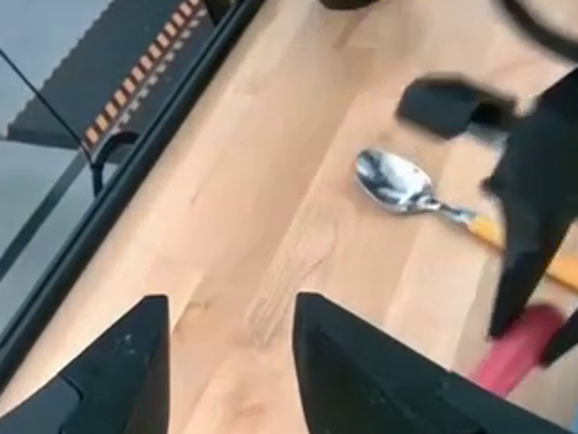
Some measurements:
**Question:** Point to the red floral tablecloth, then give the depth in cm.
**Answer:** not in the image

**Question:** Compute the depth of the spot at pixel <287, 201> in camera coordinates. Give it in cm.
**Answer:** 50.2 cm

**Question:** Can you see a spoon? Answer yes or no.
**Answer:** yes

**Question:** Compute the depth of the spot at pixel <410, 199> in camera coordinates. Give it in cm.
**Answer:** 45.2 cm

